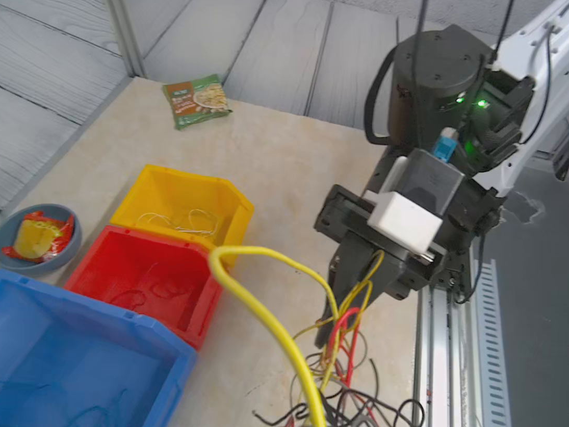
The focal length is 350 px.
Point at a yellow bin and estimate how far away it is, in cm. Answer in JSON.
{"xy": [192, 208], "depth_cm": 61.3}
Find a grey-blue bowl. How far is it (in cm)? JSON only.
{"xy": [56, 212], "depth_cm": 53.6}
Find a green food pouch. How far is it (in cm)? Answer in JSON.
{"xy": [198, 101], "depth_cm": 76.1}
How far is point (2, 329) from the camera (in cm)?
41.6
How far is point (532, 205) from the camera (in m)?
0.695
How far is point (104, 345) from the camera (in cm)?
47.5
